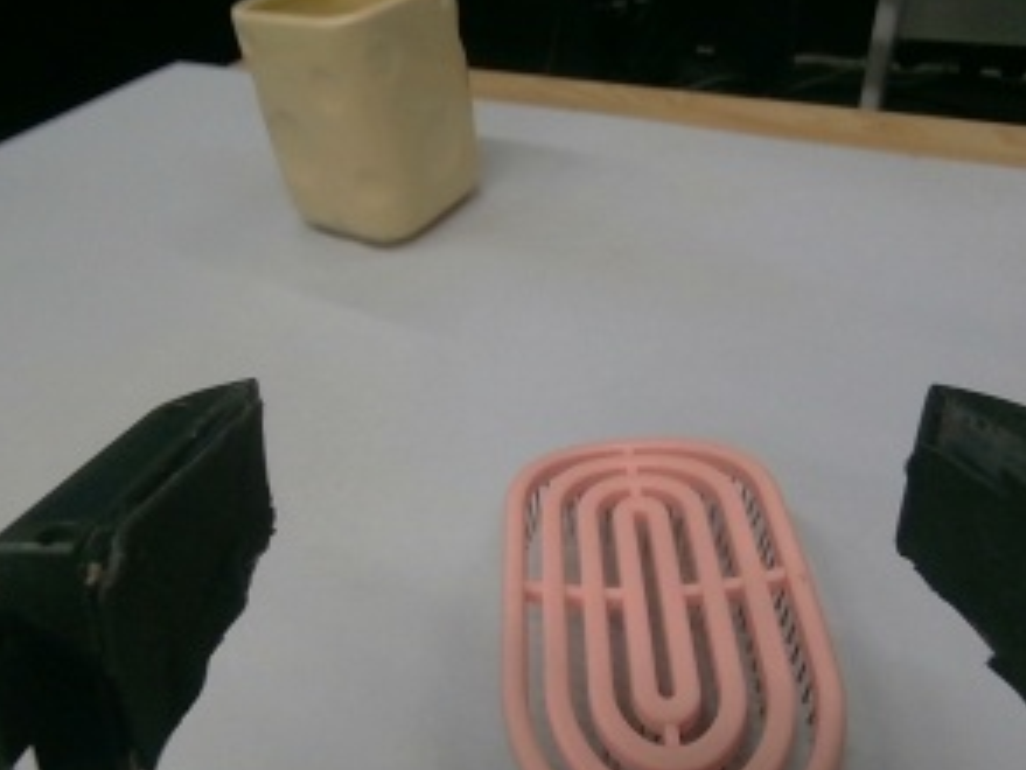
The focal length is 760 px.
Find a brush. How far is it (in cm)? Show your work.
Pixel: (674, 610)
Edge pixels: (505, 621), (821, 621)
Size in the image = 821 − 505 = 316 px
Real size ≈ 7.1 cm
Depth = focal length × real size / size in the image = 760 × 7.1 / 316 = 17.1 cm
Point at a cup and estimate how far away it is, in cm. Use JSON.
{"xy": [362, 99], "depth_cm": 32.7}
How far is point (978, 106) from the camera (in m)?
1.689
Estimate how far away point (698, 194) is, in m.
0.383
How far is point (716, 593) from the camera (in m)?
0.179
